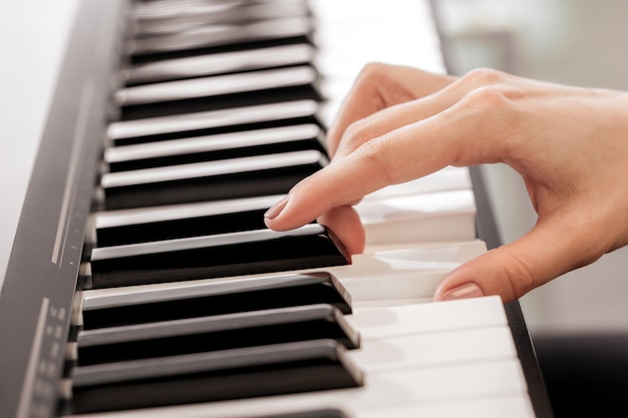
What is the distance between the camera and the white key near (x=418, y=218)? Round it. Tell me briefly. The z-distance from the camera to the white key near (x=418, y=218) is 45 cm.
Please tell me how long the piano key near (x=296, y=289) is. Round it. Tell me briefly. Along its longest axis, the piano key near (x=296, y=289) measures 14 cm.
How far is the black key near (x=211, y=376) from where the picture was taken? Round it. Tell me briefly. The black key near (x=211, y=376) lies at roughly 38 cm from the camera.
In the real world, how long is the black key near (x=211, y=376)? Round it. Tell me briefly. At its longest, the black key near (x=211, y=376) measures roughly 9 cm.
